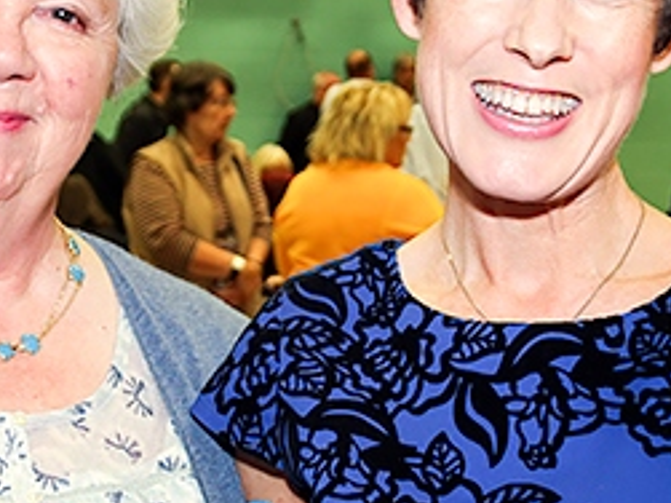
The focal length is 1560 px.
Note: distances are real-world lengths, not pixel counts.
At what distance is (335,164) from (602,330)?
3795 millimetres

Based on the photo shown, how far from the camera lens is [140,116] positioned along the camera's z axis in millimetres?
7455

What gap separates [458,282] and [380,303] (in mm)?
76

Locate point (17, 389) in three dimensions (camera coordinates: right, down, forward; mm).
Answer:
(-302, 131, 1472)

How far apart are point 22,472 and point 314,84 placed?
9754mm

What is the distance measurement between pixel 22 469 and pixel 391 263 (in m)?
0.41

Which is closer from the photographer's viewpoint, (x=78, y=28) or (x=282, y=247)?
(x=78, y=28)

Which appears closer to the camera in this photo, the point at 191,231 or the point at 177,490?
the point at 177,490

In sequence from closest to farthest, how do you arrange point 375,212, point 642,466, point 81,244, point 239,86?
1. point 642,466
2. point 81,244
3. point 375,212
4. point 239,86

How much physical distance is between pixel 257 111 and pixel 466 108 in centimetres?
987

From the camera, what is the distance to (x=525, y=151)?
4.45ft

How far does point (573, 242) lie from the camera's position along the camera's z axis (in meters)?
1.44

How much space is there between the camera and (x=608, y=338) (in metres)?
1.38

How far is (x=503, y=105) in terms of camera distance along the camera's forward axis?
1357 millimetres

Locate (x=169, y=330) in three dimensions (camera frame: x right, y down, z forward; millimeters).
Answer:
(-174, 83, 1635)

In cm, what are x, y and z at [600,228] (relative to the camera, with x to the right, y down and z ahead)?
(24, -2, 144)

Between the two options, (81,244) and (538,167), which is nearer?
(538,167)

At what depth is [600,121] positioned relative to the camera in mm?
1361

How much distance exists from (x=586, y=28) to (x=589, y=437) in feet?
1.14

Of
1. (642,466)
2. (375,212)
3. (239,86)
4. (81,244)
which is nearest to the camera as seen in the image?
(642,466)

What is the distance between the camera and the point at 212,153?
5.80 meters

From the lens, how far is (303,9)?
36.9 ft

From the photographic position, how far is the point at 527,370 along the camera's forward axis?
54.0 inches
